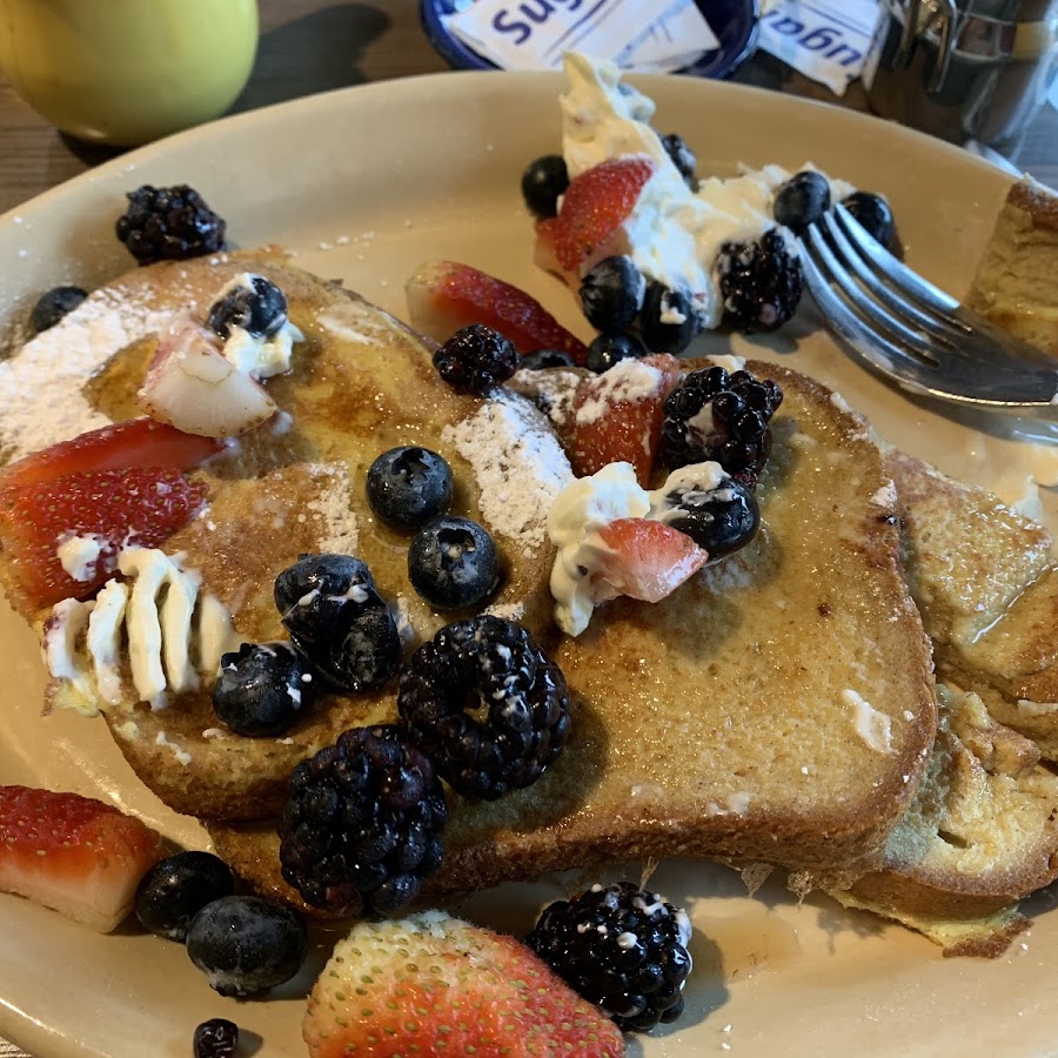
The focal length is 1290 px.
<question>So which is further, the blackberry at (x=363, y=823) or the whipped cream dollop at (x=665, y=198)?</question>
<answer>The whipped cream dollop.</answer>
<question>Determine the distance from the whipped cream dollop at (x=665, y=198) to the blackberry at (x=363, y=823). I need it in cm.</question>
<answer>roughly 15.2 cm</answer>
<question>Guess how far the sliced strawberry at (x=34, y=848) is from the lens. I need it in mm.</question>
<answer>Around 193 mm.</answer>
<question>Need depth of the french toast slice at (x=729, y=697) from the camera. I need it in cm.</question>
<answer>That's 20.4 cm.</answer>
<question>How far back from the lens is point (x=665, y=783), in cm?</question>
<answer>It's about 19.6 cm away.</answer>
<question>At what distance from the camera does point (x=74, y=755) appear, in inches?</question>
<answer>I'd say 8.5 in.</answer>
